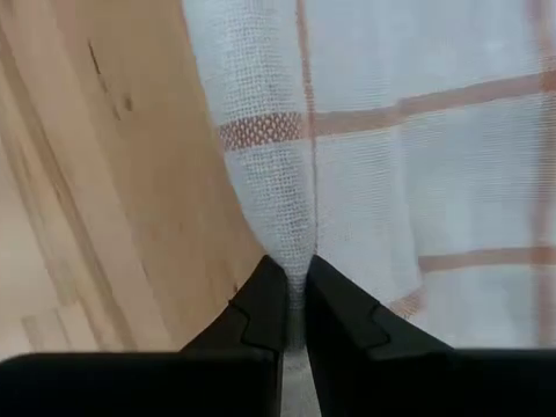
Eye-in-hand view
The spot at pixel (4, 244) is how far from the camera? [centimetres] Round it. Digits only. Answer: 19
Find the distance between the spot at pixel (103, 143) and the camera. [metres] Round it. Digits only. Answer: 0.18
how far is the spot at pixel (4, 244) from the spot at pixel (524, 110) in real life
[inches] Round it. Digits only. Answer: 10
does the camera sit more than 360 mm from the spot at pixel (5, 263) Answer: no
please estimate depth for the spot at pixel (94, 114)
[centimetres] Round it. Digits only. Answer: 17
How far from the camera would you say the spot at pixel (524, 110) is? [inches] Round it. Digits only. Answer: 6
